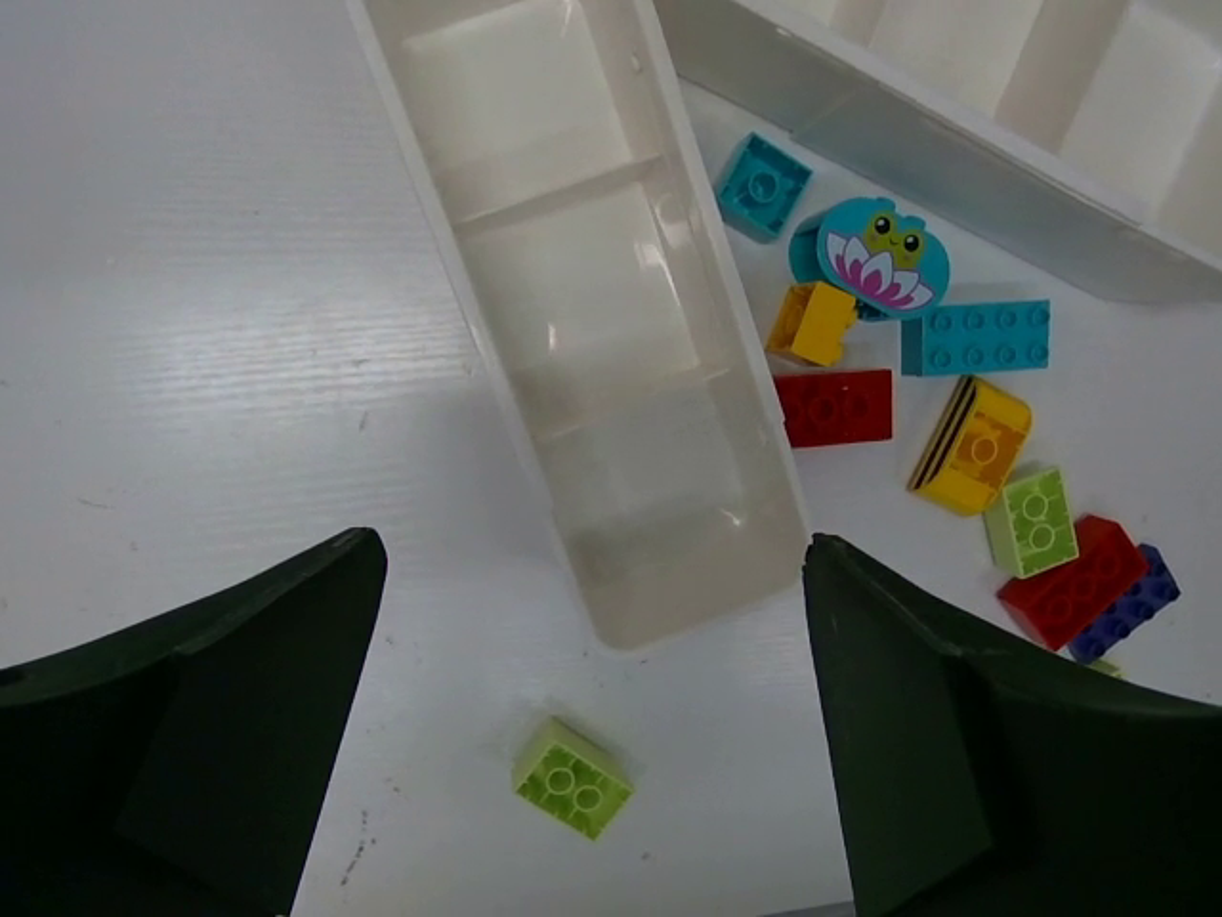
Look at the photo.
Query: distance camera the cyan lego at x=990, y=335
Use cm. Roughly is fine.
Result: About 34 centimetres.
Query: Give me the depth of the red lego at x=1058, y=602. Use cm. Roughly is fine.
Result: I'd estimate 36 centimetres.
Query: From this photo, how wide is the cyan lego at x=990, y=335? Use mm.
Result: Around 31 millimetres across.
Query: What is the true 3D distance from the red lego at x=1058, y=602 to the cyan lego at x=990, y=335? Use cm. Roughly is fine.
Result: approx 14 centimetres
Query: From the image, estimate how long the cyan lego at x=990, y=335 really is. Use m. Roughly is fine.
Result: Approximately 0.07 metres.
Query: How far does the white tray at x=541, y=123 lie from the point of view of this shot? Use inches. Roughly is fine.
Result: Around 12 inches.
